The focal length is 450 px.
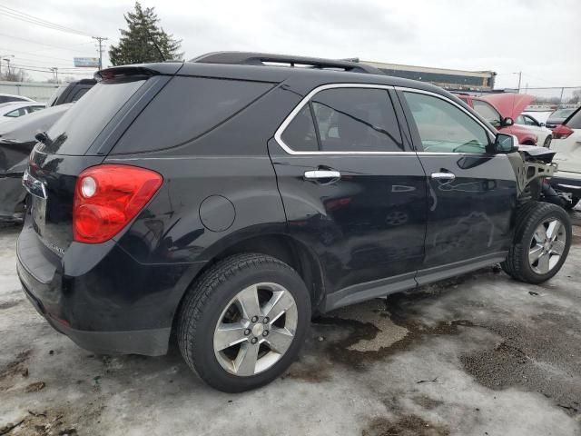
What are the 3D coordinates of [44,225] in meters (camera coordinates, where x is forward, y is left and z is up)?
(2.34, 1.27, -0.04)

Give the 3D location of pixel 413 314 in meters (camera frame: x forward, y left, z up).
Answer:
(3.50, -0.95, -0.74)

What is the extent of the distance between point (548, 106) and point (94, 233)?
113 ft

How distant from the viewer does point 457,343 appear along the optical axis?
3.06m

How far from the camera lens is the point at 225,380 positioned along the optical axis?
2326 mm

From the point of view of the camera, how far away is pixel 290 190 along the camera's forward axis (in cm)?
241

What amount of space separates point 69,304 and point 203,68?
4.31 ft

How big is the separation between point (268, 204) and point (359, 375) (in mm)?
1159

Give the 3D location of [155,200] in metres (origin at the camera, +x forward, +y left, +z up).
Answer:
(2.04, 0.61, 0.08)

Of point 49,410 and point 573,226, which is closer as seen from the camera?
point 49,410

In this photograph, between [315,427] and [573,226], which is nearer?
[315,427]

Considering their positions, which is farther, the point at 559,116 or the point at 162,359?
the point at 559,116

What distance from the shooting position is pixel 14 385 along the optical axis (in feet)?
8.03

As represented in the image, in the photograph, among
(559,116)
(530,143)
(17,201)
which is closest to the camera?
(17,201)

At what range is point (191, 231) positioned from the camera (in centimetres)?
211

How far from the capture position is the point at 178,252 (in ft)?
6.88

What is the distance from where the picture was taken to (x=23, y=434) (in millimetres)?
2080

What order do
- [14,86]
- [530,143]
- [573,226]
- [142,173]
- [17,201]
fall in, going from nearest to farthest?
[142,173], [17,201], [573,226], [530,143], [14,86]

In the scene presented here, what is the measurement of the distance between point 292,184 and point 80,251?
1077mm

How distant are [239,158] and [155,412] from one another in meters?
1.34

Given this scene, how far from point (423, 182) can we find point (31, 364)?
104 inches

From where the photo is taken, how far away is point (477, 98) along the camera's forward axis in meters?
9.23

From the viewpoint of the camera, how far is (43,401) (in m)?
2.32
